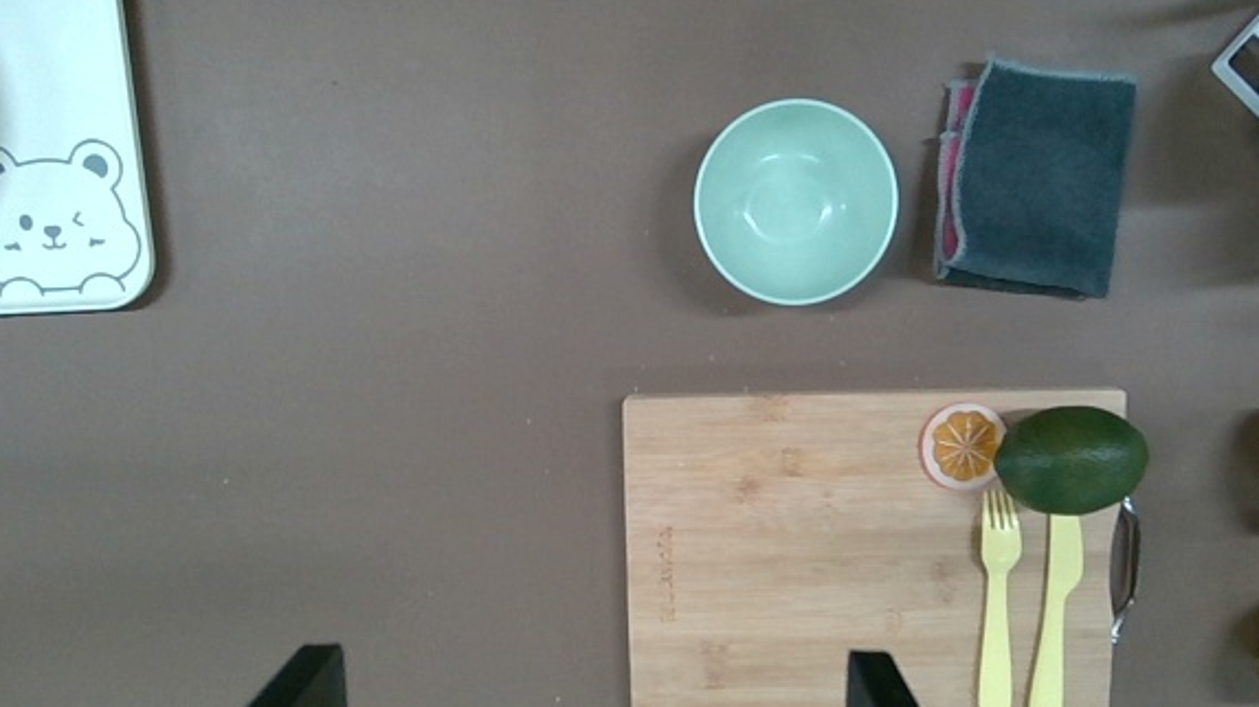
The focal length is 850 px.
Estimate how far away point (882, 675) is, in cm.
13.5
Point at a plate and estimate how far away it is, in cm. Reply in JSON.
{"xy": [51, 231], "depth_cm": 56.7}
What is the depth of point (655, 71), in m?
0.549
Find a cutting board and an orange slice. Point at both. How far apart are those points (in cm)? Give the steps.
Cutting board: pixel (794, 539), depth: about 57.1 cm
Orange slice: pixel (959, 440), depth: about 55.3 cm
Gap across the image: about 12.5 cm
Depth gap = 57.1 - 55.3 = 1.8 cm
Distance = sqrt(gap across the image^2 + depth gap^2) = sqrt(12.5^2 + 1.8^2) = 12.6 cm
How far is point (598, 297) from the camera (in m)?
0.568
